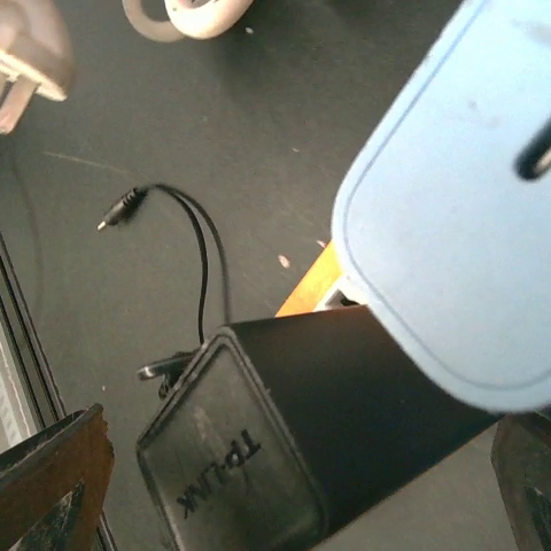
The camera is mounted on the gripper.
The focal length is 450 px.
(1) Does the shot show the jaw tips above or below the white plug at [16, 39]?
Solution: below
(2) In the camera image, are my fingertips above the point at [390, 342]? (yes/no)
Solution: no
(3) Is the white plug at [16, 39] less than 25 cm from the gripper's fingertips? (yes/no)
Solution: yes
